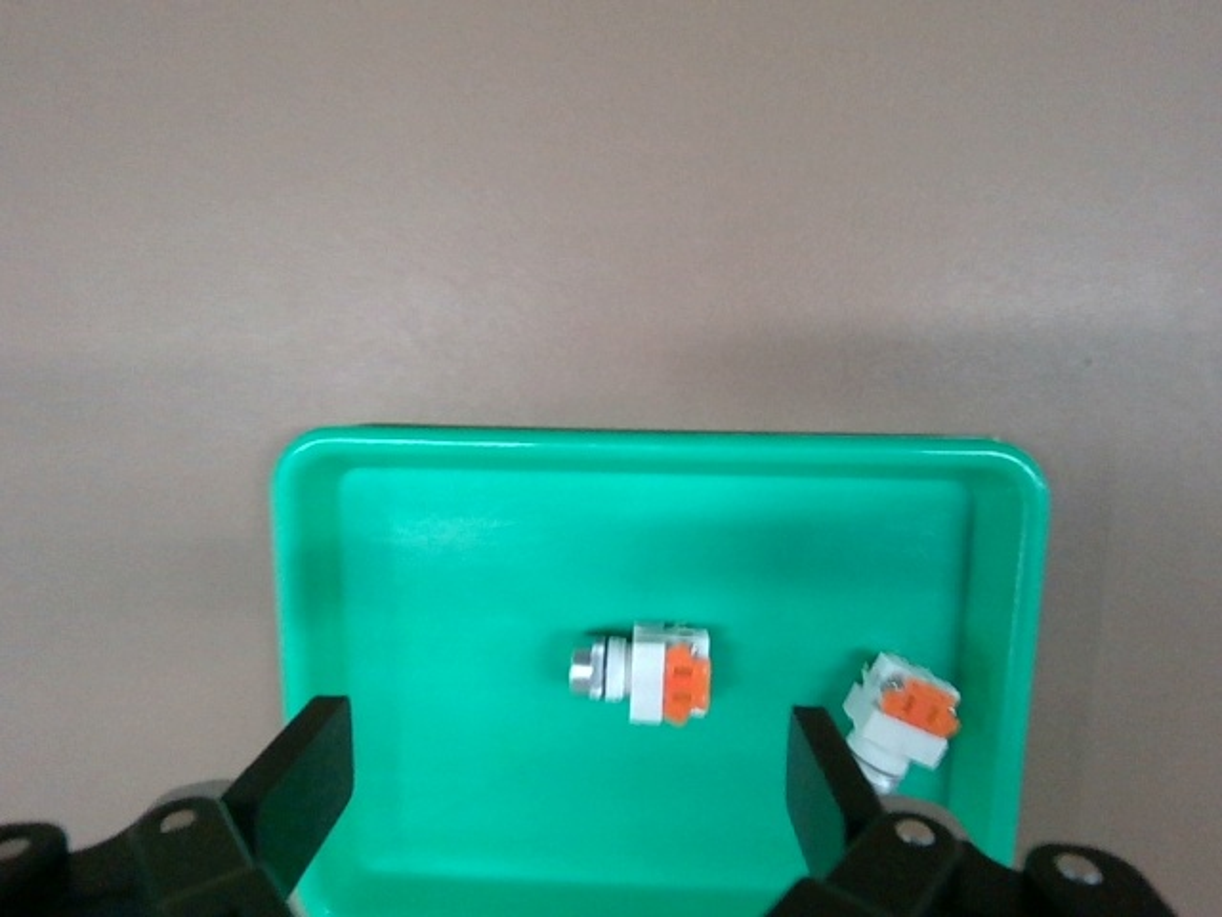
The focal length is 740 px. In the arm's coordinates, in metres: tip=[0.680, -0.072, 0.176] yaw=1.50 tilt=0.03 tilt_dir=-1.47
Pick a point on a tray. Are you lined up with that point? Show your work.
Tray: at (476, 572)
Spot straight below the gripper: (607, 563)
Gap right in the image ≈ -0.062 m
Gap up in the image ≈ -0.003 m
Image right, in the arm's axes = (cos(yaw), sin(yaw)) = (cos(1.50), sin(1.50)) = (0.071, 0.997)
Image up, in the arm's axes = (-sin(yaw), cos(yaw)) = (-0.997, 0.071)
Move = gap right × image right + gap up × image up = -0.062 × (0.071, 0.997) + (-0.003) × (-0.997, 0.071) = (-0.001, -0.062) m
Goal = tip + move = (0.680, -0.072) + (-0.001, -0.062) = (0.679, -0.134) m
Length of the move = √((-0.001)² + (-0.062)²) = 0.062 m
Lined up (within 0.02 m)? 0.062 ≥ 0.02, so no
